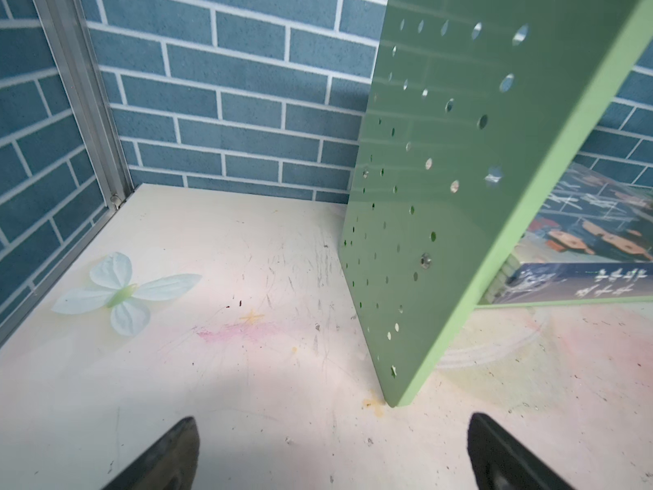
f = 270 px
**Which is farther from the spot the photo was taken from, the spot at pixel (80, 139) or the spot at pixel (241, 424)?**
The spot at pixel (80, 139) is farther.

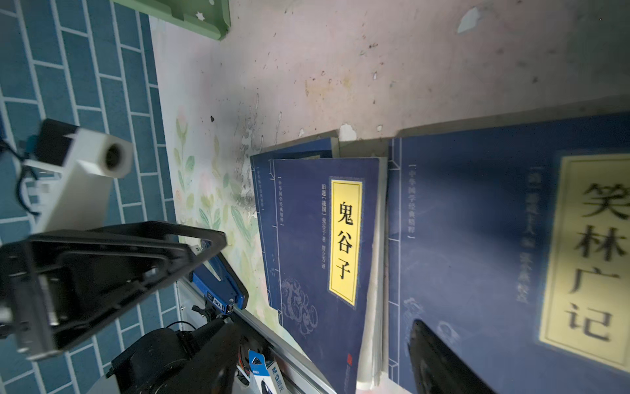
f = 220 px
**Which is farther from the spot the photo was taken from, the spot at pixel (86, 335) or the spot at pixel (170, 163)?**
The spot at pixel (170, 163) is farther.

